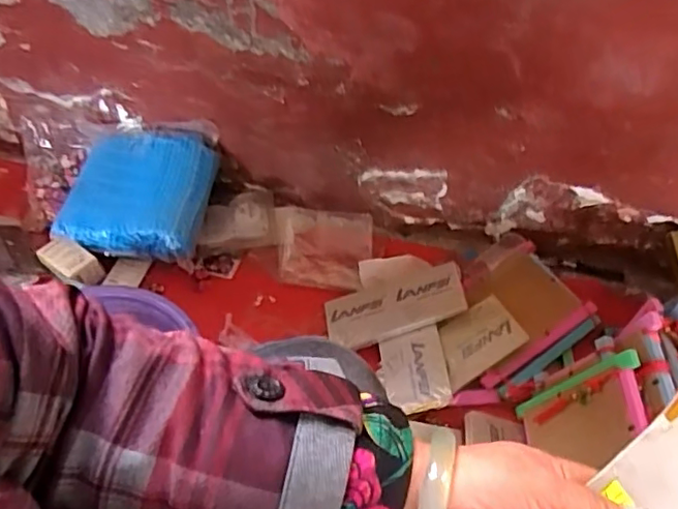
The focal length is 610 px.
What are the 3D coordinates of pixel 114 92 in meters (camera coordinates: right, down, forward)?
(-0.350, -0.253, 0.983)

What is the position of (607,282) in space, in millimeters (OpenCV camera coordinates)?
(443, 47, 986)

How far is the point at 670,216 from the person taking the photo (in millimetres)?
871

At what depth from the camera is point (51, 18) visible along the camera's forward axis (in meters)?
0.900

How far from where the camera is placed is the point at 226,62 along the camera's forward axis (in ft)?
2.847

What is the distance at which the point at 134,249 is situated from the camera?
3.247 feet

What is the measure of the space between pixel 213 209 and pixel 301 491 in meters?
0.776

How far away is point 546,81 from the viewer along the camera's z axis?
748 millimetres

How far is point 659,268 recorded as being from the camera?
978 millimetres

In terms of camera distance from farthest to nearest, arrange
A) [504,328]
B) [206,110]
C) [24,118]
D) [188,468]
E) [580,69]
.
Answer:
[24,118]
[206,110]
[504,328]
[580,69]
[188,468]

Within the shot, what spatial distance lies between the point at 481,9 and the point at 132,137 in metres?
0.600

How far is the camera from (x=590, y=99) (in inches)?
29.56

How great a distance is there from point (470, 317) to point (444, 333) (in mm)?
45

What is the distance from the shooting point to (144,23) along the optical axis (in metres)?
0.862

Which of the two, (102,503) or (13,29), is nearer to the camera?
(102,503)

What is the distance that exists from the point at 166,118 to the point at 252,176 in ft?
0.535

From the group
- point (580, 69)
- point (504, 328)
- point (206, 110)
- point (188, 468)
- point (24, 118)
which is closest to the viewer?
point (188, 468)

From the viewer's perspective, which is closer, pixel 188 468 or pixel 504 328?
pixel 188 468

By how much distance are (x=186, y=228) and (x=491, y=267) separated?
47.9 cm

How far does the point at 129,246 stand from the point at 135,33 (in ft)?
1.041

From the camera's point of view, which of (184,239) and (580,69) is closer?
(580,69)

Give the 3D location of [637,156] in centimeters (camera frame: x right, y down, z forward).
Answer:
(38.7, -12.7, 77.1)

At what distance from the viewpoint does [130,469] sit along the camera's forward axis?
0.304 m
